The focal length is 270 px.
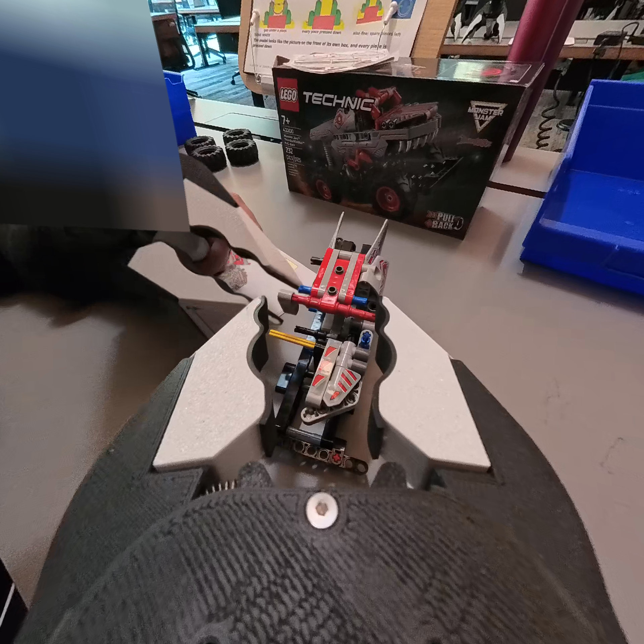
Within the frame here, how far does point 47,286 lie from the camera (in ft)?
0.842

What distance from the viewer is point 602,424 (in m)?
0.186

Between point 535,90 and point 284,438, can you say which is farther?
point 535,90

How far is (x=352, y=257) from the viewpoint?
0.542 ft

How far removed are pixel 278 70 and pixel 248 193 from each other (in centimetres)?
15.6

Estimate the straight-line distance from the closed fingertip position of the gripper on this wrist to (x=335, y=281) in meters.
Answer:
0.012

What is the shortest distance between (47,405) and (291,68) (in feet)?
1.309

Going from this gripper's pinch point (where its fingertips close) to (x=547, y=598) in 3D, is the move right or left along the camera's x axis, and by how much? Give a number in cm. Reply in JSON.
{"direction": "right", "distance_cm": 3.3}

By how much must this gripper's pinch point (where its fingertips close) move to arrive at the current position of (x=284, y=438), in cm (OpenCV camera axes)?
(-2.4, 9.0, 2.2)

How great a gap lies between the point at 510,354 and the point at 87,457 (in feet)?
1.076

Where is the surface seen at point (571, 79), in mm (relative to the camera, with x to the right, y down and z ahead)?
(1023, -993, 1107)

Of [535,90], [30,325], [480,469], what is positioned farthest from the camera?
[535,90]

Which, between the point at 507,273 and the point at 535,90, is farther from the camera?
the point at 535,90

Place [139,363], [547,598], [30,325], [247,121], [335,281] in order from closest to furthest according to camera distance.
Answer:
1. [547,598]
2. [335,281]
3. [139,363]
4. [30,325]
5. [247,121]

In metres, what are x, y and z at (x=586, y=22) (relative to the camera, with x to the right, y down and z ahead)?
(1.282, -1.448, 1.308)

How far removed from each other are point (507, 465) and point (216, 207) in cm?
18.6

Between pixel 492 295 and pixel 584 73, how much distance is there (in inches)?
60.64

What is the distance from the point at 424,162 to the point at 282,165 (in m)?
0.284

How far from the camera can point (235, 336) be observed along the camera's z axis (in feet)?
0.329

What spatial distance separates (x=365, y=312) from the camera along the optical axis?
0.474 feet

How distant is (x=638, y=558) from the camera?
14.4 centimetres

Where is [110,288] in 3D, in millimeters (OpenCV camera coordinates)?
(-217, -34, 278)

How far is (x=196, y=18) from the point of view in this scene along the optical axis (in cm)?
372.1

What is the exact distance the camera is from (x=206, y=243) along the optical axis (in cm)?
21.8

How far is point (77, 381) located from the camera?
0.225 meters

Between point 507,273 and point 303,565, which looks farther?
point 507,273

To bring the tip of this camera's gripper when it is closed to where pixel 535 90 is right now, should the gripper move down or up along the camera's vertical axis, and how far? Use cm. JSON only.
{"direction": "up", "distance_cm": 30.8}
